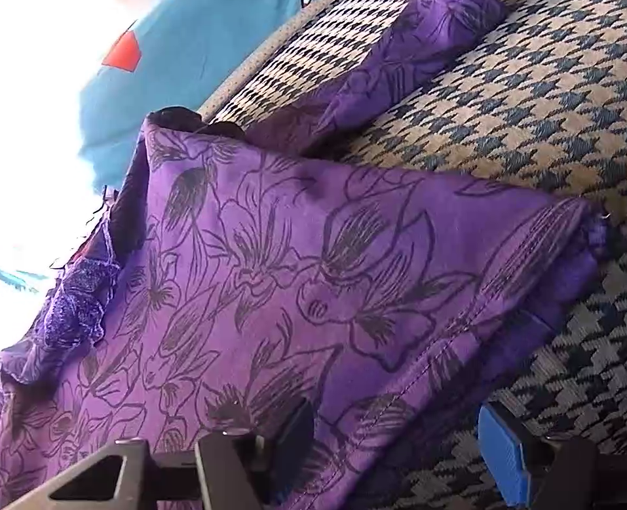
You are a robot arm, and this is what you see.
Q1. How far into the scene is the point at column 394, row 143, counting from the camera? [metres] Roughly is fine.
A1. About 0.29 metres

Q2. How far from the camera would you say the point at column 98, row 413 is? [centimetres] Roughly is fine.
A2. About 35 centimetres

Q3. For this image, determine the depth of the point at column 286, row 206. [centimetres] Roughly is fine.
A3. About 28 centimetres

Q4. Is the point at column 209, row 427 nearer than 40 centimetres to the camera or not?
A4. Yes

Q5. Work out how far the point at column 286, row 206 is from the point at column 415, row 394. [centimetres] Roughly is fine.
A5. About 14 centimetres

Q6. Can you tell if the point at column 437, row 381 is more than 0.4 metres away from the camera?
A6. No

